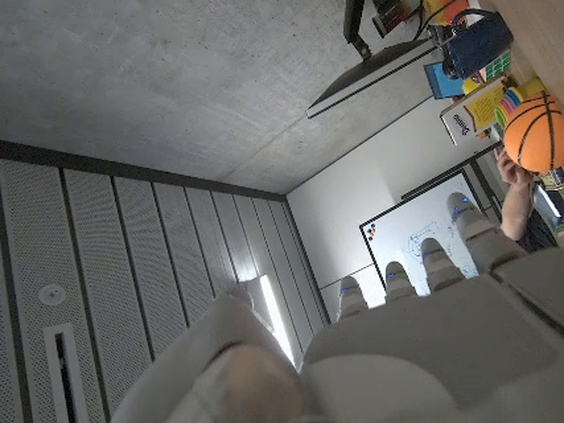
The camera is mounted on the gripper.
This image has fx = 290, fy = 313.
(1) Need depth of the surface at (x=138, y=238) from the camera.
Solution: The z-distance from the camera to the surface at (x=138, y=238) is 1.53 m.
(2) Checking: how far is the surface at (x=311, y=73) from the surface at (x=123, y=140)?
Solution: The surface at (x=311, y=73) and the surface at (x=123, y=140) sit about 0.91 m from each other.
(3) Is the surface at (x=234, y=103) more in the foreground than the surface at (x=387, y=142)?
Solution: Yep
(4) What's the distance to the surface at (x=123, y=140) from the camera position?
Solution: The surface at (x=123, y=140) sits 1.49 m from the camera.
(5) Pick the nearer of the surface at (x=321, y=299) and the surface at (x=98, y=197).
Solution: Out of the surface at (x=321, y=299) and the surface at (x=98, y=197), closest to the camera is the surface at (x=98, y=197).
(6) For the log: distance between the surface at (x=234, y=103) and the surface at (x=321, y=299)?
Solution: A string stretched from the surface at (x=234, y=103) to the surface at (x=321, y=299) would measure 1.58 m.
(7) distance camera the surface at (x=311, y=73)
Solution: Looking through the camera, the surface at (x=311, y=73) is about 1.48 m away.
